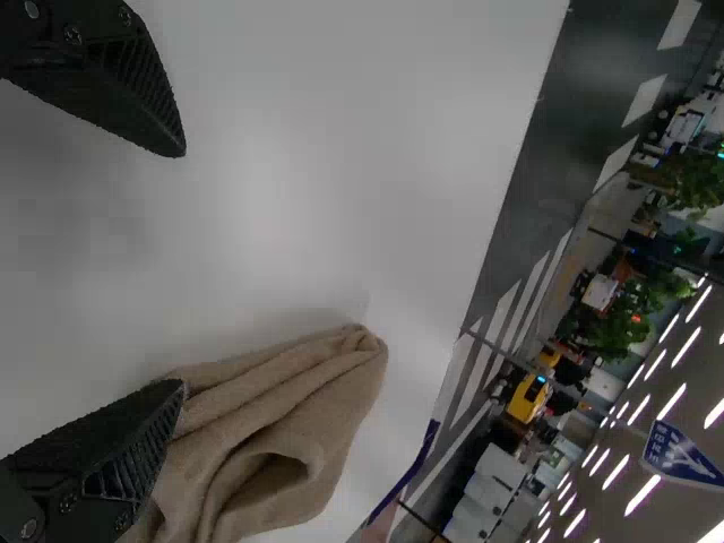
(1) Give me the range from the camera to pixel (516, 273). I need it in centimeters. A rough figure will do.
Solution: I'd estimate 484 centimeters.
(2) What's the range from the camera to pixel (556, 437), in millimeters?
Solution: 9263 millimeters, roughly.
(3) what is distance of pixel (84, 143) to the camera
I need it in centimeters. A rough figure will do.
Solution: Its depth is about 17 centimeters.
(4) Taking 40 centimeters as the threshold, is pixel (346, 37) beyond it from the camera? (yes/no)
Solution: no
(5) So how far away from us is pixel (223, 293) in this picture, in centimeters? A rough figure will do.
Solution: 26 centimeters, roughly.
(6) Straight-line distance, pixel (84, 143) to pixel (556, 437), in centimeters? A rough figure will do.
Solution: approx 1065 centimeters
